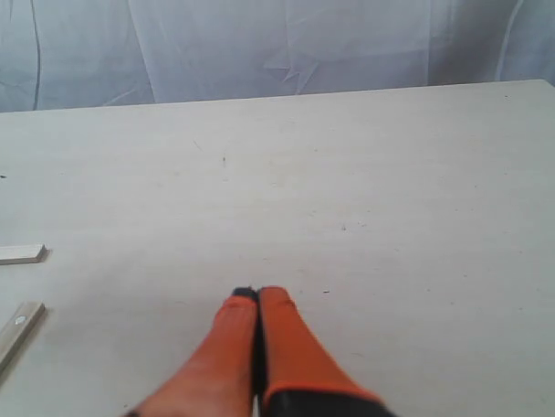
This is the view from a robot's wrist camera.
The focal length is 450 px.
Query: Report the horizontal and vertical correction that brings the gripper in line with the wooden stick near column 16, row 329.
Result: Left by 7.2 inches; down by 5.5 inches.
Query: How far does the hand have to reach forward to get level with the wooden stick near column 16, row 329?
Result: 7.4 inches.
